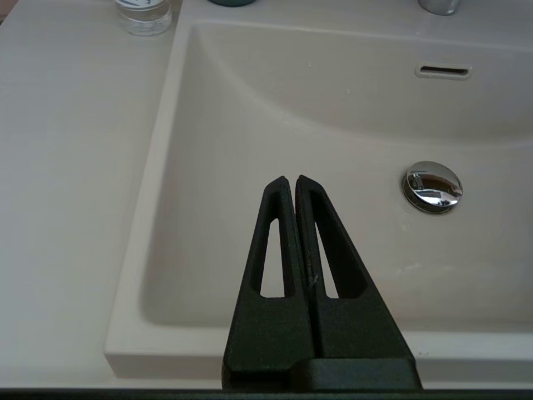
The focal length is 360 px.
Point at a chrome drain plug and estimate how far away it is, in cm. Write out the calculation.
Position in the image: (432, 187)
Opposite edges: (406, 172), (457, 203)
Apparent size = √((457 - 406)² + (203 - 172)²) = 60 px
Actual size ≈ 6.9 cm
Depth = focal length · actual size / apparent size = 360 · 6.9 / 60 = 41.4 cm
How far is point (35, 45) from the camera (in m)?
0.431
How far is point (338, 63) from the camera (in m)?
0.423
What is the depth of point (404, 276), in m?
0.376
